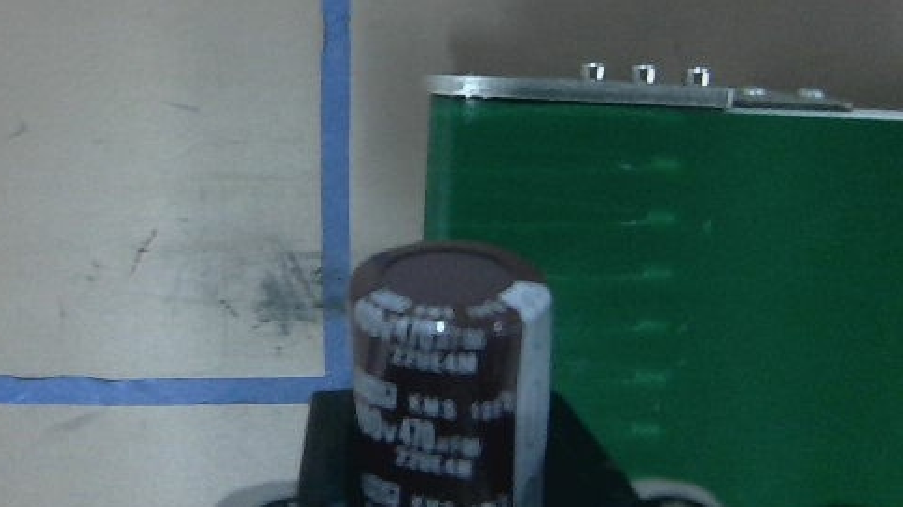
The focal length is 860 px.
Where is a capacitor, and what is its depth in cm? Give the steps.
Position in the image: (452, 325)
Endpoints: (355, 410), (547, 410)
Span in the image = 547 - 355 = 192 px
True span ≈ 3.0 cm
Distance = focal length · true span / span in the image = 860 · 3.0 / 192 = 13.4 cm
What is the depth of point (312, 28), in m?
0.304
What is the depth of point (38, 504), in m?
0.320
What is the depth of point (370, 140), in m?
0.307
